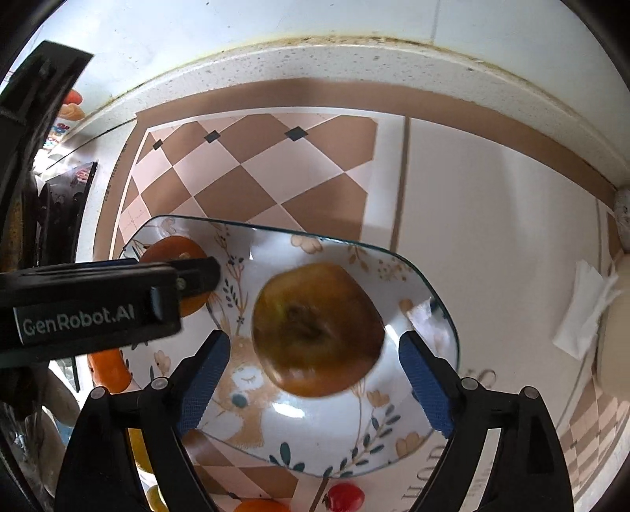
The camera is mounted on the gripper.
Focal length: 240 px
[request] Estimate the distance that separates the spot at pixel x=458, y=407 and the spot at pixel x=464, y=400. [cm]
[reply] About 0.4 centimetres apart.
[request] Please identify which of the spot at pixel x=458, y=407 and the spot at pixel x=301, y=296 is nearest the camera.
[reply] The spot at pixel x=458, y=407 is nearer.
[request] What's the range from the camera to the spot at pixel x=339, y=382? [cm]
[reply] About 9.5 centimetres from the camera.
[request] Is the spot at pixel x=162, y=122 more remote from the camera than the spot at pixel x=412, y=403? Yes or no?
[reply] Yes
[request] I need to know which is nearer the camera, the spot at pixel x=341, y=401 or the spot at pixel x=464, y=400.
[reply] The spot at pixel x=464, y=400, by the look of it.
